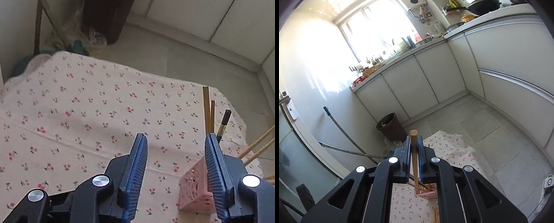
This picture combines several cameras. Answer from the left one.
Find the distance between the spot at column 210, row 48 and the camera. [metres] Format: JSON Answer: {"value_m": 1.223}
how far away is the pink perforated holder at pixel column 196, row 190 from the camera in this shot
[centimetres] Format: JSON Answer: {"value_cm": 31.5}
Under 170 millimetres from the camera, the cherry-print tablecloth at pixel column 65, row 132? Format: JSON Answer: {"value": false}
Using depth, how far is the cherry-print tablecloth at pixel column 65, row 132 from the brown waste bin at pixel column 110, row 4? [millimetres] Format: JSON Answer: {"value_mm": 645}
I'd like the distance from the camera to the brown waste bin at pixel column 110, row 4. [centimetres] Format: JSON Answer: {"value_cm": 82.5}
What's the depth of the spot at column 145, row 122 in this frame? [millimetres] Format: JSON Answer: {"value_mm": 450}
